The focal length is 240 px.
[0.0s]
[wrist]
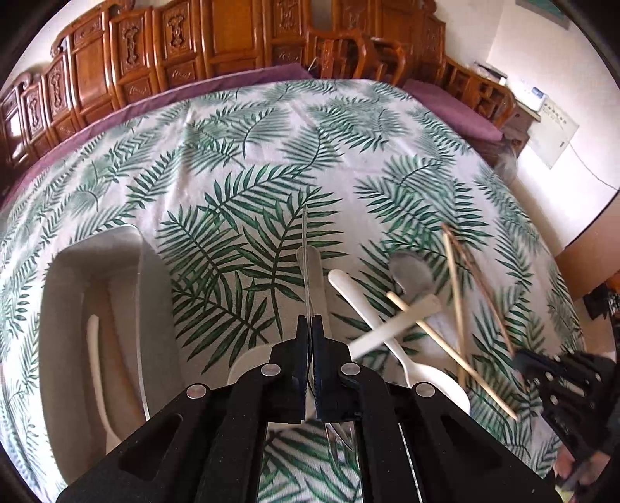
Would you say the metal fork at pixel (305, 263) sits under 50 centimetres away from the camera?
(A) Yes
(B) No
(A) Yes
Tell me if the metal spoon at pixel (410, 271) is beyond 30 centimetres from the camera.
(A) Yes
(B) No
(B) No
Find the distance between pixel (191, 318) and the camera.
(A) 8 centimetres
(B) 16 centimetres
(B) 16 centimetres
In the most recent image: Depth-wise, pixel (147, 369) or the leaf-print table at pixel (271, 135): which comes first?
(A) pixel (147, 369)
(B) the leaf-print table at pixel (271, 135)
(A) pixel (147, 369)
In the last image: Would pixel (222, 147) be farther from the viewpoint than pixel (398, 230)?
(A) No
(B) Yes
(B) Yes
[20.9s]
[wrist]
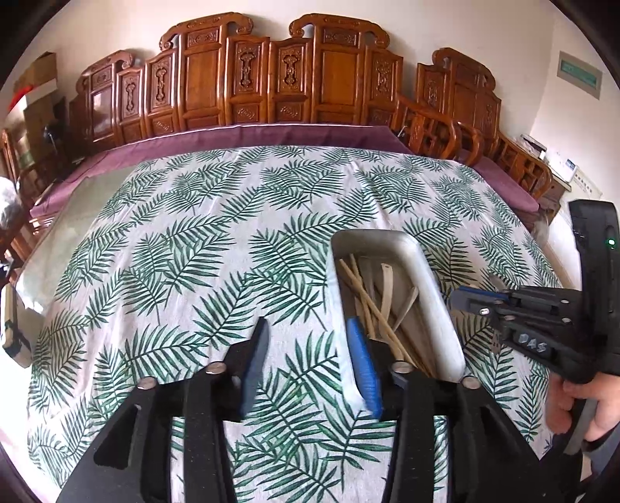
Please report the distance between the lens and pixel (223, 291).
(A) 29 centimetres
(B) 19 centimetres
(A) 29 centimetres
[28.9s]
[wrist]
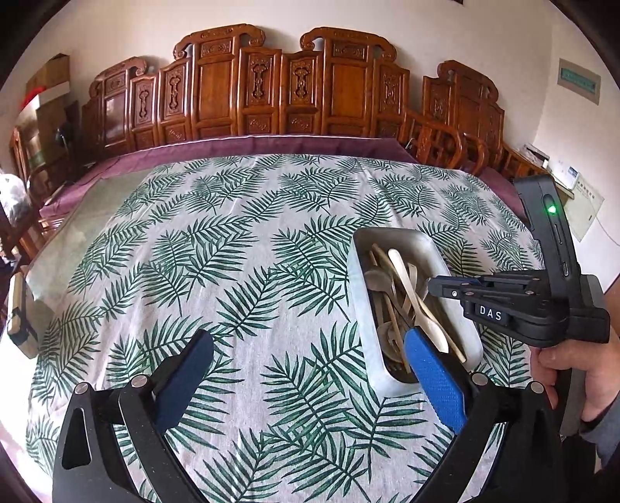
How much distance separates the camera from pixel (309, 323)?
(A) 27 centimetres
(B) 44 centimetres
(A) 27 centimetres
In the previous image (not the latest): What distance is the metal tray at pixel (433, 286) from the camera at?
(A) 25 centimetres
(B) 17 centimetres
(A) 25 centimetres
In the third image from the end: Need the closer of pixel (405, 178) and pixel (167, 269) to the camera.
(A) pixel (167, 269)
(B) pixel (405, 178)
(A) pixel (167, 269)
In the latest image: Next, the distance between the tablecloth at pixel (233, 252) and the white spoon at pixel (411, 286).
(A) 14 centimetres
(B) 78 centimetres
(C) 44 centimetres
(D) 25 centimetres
(D) 25 centimetres
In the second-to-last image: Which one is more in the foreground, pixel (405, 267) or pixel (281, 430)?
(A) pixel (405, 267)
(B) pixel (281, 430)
(B) pixel (281, 430)
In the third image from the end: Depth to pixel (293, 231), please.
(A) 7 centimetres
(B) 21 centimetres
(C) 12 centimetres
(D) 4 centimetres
(B) 21 centimetres
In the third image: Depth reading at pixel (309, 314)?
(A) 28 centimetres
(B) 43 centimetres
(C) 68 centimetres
(A) 28 centimetres
